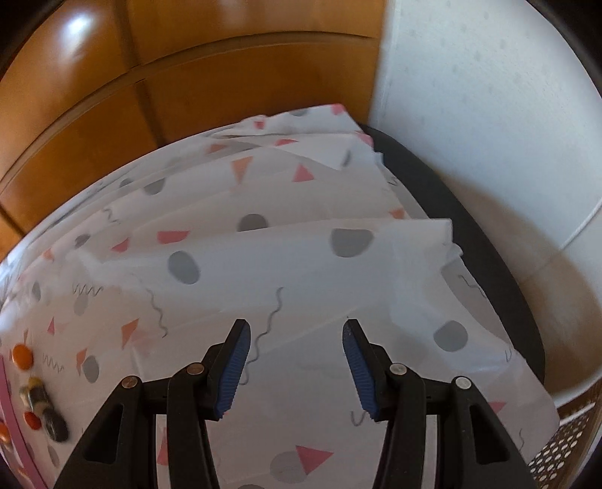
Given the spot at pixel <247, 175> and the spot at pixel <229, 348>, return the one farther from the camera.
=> The spot at pixel <247, 175>
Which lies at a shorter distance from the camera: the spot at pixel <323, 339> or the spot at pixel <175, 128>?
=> The spot at pixel <323, 339>
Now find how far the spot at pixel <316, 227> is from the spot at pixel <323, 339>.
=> Approximately 8.6 cm
